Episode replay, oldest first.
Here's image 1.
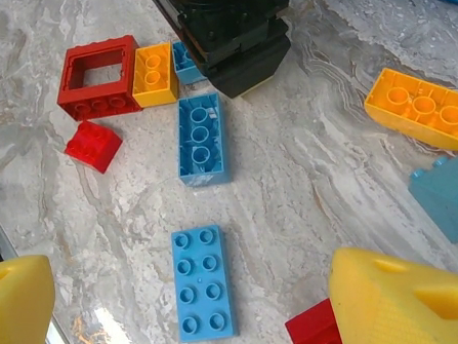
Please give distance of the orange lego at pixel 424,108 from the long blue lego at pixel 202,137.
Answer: approx. 14.6 centimeters
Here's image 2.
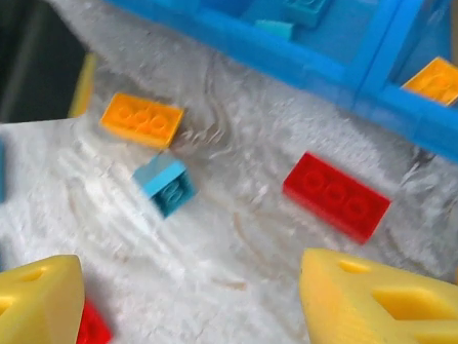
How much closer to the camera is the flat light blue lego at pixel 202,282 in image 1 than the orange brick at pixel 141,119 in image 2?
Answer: 9.1 centimeters
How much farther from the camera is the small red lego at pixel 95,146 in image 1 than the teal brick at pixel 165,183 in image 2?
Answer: 4.6 centimeters
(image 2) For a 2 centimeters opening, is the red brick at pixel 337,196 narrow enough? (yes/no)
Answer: no
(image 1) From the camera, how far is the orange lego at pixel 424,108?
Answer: approx. 24.8 centimeters
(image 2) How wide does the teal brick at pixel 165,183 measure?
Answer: approx. 3.2 centimeters
